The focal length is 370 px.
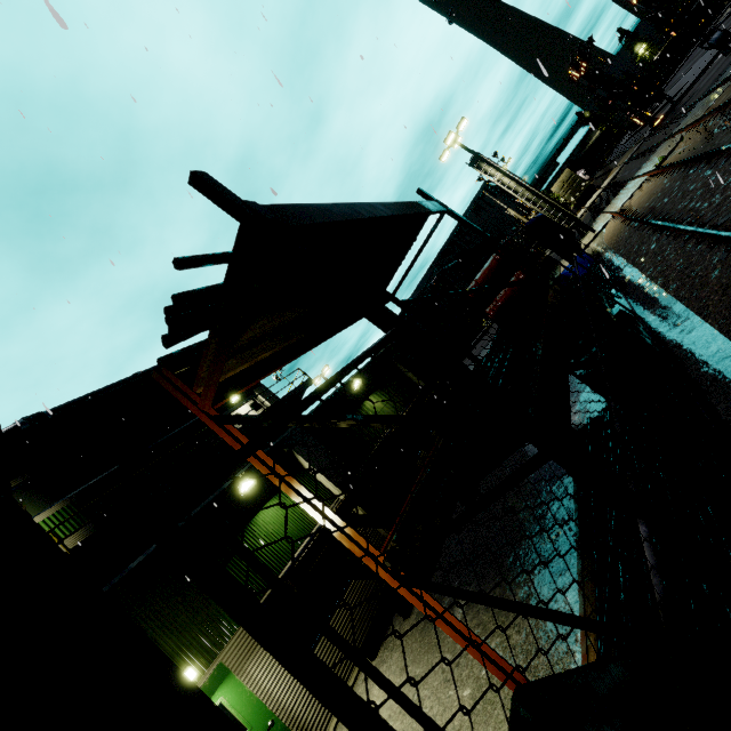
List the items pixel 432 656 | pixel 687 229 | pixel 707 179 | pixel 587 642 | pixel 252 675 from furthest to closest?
pixel 707 179 > pixel 687 229 > pixel 252 675 > pixel 432 656 > pixel 587 642

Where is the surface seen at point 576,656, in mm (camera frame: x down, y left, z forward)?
(2869, -2080, 3607)

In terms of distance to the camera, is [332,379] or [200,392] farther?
[200,392]

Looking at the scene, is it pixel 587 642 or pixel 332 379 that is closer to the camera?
pixel 332 379

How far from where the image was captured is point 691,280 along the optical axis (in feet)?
21.8

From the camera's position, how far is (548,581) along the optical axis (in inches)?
184

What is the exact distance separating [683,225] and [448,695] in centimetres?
1001

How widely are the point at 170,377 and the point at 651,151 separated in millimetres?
32255

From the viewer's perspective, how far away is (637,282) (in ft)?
30.7

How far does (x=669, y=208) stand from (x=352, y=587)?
548 inches

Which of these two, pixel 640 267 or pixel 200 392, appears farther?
pixel 640 267

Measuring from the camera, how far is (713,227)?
7000 mm

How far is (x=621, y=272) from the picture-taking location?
36.8 feet

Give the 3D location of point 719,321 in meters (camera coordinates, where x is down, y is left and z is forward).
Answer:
(-0.62, -5.01, 5.18)

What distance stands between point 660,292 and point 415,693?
28.8ft

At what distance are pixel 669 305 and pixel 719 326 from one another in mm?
2094

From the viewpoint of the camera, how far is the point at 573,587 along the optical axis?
13.9ft

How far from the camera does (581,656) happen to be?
329 cm

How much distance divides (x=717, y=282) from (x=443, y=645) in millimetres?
7182

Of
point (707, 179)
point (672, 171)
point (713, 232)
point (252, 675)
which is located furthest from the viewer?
point (672, 171)

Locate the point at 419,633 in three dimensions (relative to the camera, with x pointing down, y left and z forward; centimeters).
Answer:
(495, -100, 675)

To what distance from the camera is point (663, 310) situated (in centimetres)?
707

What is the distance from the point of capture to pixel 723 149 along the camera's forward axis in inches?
369
